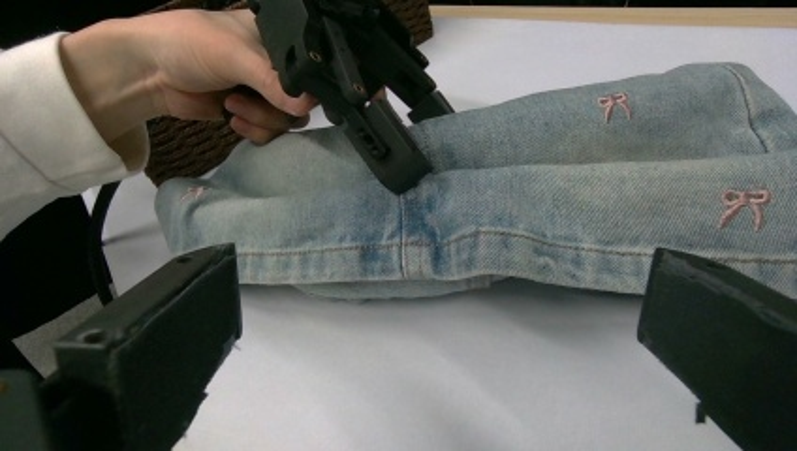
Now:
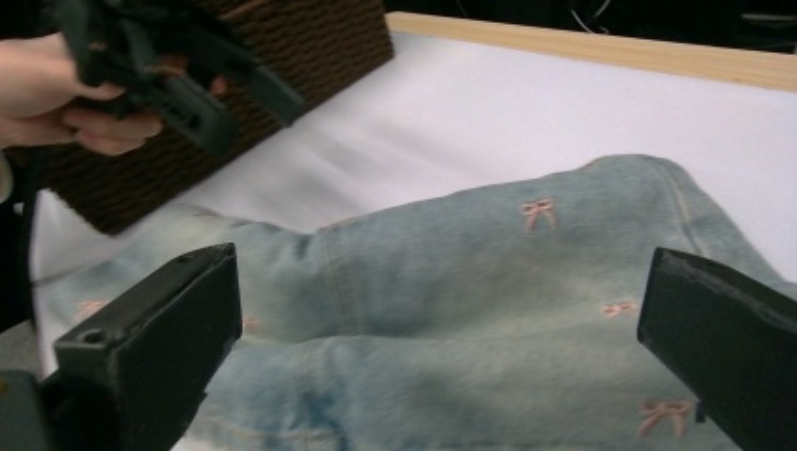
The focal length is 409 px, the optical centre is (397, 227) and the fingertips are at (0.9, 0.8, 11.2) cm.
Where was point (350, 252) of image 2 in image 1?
[435, 140]
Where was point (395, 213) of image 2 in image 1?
[476, 108]
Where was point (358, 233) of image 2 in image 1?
[442, 125]
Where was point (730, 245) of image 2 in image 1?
[793, 135]
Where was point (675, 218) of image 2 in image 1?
[742, 111]
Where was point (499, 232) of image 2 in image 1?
[577, 121]
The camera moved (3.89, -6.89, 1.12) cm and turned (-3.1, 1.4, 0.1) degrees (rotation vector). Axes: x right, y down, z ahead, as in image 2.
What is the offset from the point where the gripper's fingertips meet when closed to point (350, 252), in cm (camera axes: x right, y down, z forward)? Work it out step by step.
In image 1: (435, 140)
Lens distortion: small
With the camera's turn undone = (435, 140) rotated by (3.1, -1.4, -0.1) degrees = (425, 117)
Shift in y = 117 − 252 = -135 px
Pixels from centre = 117 − 227 = -110 px
Depth = (focal length × move down − pixels from centre × move ahead) / shift = (409 × (-6.89) − (-110) × 1.12) / (-135) = (-2818.01 − (-123.2)) / (-135) = -2694.81 / (-135) = 20.0 cm
Right of the camera = (x − centre x) × depth / focal length = (350 − 397) × 20.0 / 409 = -2.3 cm
Down from the camera = (y − centre y) × depth / focal length = (252 − 227) × 20.0 / 409 = 1.2 cm
Offset = (right, down, depth) − fingertips = (-2.3, 1.2, 20.0) − (0.9, 0.8, 11.2) = (-3.2, 0.4, 8.8) cm
Between the fingers? no
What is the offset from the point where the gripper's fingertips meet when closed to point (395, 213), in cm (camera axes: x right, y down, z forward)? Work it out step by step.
In image 1: (476, 108)
Lens distortion: small
With the camera's turn undone = (476, 108) rotated by (3.1, -1.4, -0.1) degrees = (467, 84)
Shift in y = 84 − 213 = -129 px
Pixels from centre = 84 − 227 = -143 px
Depth = (focal length × move down − pixels from centre × move ahead) / shift = (409 × (-6.89) − (-143) × 1.12) / (-129) = (-2818.01 − (-160.16)) / (-129) = -2657.85 / (-129) = 20.6 cm
Right of the camera = (x − centre x) × depth / focal length = (395 − 397) × 20.6 / 409 = -0.1 cm
Down from the camera = (y − centre y) × depth / focal length = (213 − 227) × 20.6 / 409 = -0.7 cm
Offset = (right, down, depth) − fingertips = (-0.1, -0.7, 20.6) − (0.9, 0.8, 11.2) = (-1.0, -1.5, 9.4) cm
Between the fingers? no
